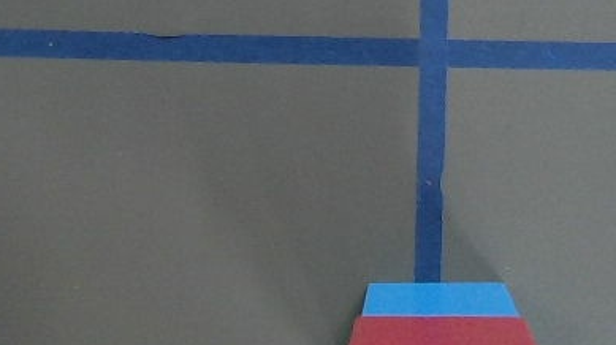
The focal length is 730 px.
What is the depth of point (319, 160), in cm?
26.7
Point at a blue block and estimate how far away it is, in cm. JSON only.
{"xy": [390, 299], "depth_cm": 24.6}
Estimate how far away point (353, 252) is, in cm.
26.9
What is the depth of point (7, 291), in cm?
27.1
